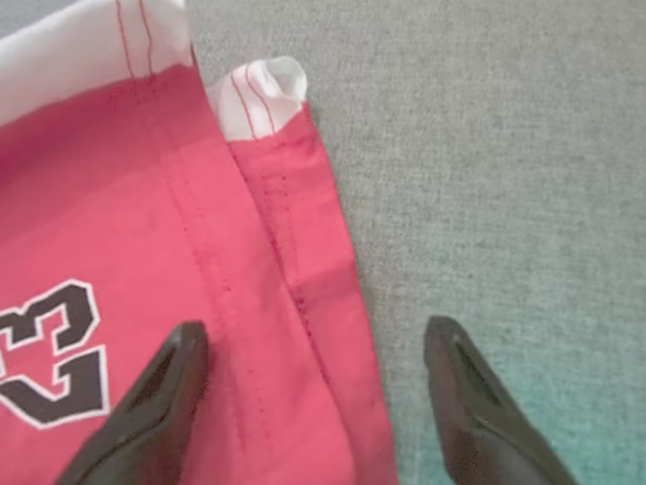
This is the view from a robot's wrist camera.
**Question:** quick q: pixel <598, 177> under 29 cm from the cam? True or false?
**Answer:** true

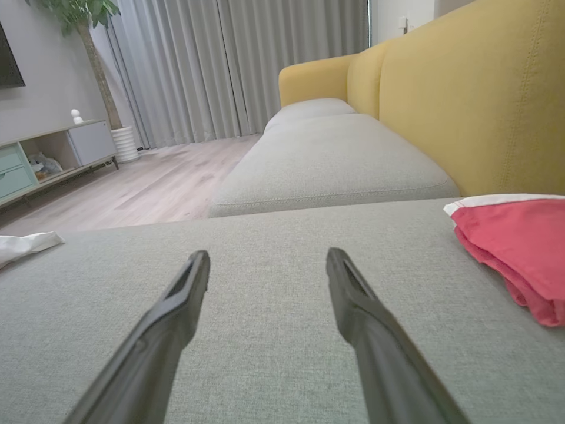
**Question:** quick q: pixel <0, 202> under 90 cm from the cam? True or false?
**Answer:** false

